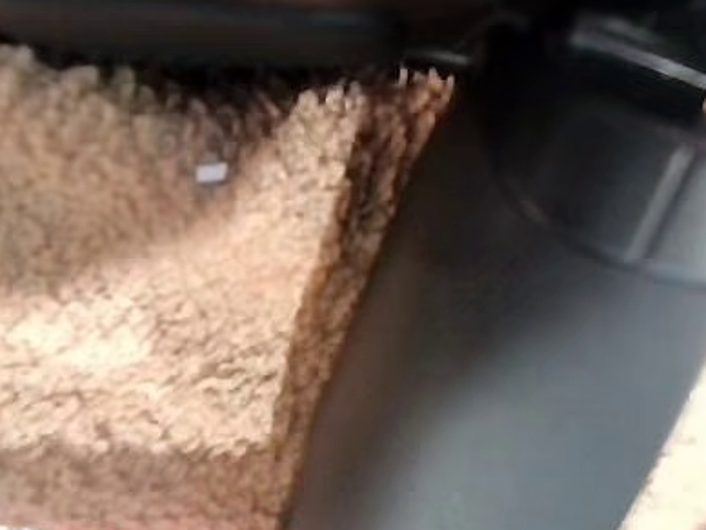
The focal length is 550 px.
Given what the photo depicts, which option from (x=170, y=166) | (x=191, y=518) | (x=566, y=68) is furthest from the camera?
(x=191, y=518)

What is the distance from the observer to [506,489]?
0.070m

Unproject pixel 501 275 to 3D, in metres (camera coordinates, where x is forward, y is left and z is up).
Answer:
(0.062, -0.016, -0.001)

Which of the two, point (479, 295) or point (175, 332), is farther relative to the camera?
point (175, 332)

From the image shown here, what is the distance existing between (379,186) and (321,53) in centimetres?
2.3

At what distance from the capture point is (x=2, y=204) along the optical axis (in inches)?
3.03

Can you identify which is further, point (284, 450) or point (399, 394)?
point (284, 450)

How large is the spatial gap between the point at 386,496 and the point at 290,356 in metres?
0.027

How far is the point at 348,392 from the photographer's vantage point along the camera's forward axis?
0.250ft

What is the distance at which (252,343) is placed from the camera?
0.296 ft

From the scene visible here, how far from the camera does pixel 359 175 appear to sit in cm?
8.0

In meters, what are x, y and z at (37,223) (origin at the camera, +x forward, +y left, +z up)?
(0.079, 0.046, 0.006)

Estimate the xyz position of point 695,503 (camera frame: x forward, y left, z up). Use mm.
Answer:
(99, -59, -41)

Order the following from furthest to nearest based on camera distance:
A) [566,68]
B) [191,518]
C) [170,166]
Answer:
[191,518] → [170,166] → [566,68]

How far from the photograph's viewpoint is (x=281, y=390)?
3.67 inches

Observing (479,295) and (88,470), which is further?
(88,470)

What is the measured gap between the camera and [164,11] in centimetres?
5.9

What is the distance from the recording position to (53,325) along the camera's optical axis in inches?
3.31

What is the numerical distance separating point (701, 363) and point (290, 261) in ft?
0.176

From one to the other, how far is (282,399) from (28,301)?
43mm

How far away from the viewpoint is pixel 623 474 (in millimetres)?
68

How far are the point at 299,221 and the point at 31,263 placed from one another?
4.1 centimetres
